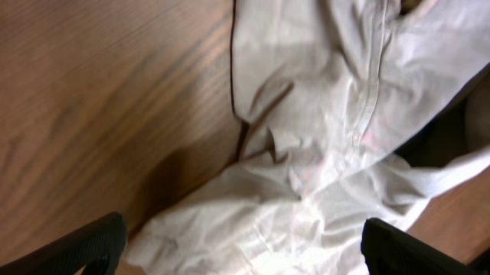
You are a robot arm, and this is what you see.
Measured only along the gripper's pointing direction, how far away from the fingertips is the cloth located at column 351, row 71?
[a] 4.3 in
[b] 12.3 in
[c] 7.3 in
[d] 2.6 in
c
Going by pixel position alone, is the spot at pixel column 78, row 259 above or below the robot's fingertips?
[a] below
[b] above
a
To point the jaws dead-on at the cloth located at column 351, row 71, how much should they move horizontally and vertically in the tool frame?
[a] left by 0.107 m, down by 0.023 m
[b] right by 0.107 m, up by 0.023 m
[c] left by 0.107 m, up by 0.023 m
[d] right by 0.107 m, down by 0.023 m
b
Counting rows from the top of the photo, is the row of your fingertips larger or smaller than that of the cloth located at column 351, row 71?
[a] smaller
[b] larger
b
